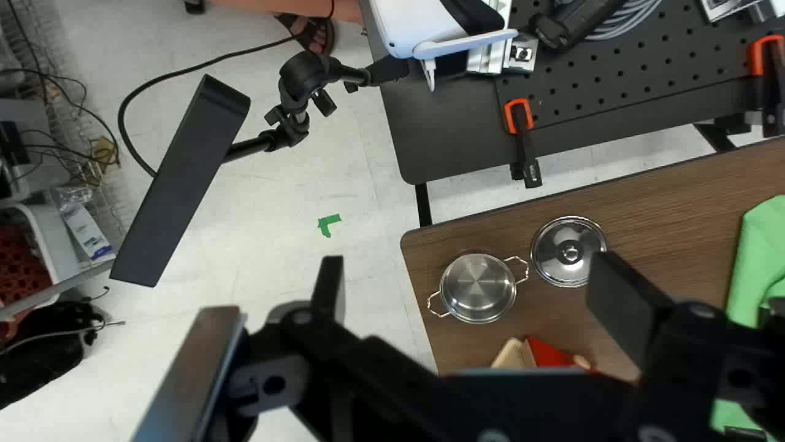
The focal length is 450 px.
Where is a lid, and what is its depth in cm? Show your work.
Position in the image: (568, 240)
Edges: (547, 280), (586, 218)
Size in pixels = sqrt((586 - 547)^2 + (280 - 218)^2) = 73 px
True size: about 9.7 cm
Distance from the camera = focal length * true size / size in pixels = 450 * 9.7 / 73 = 59.8 cm
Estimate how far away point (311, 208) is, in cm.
141.9
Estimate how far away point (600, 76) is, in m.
0.552
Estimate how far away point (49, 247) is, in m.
1.408
